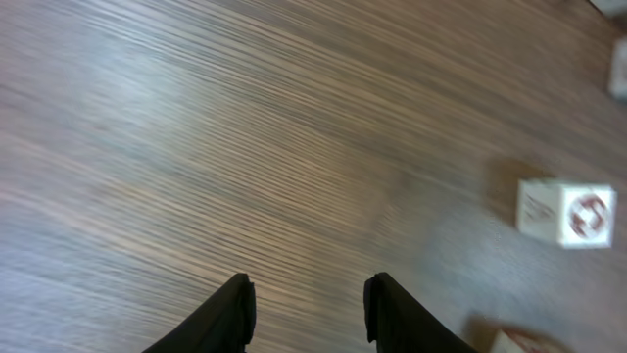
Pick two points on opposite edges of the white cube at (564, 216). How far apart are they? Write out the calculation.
Real span: about 3.2 cm
Opposite edges: (561, 245), (568, 182)
Span in pixels = sqrt((568 - 561)^2 + (245 - 182)^2) = 63 px
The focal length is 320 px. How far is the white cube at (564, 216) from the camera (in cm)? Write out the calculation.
Depth = focal length * real span / span in pixels = 320 * 3.2 / 63 = 16.3 cm
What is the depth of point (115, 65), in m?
0.15
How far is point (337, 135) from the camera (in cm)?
17.1
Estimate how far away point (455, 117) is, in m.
0.18
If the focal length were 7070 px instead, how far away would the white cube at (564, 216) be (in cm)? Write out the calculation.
Depth = focal length * real span / span in pixels = 7070 * 3.2 / 63 = 359.1 cm
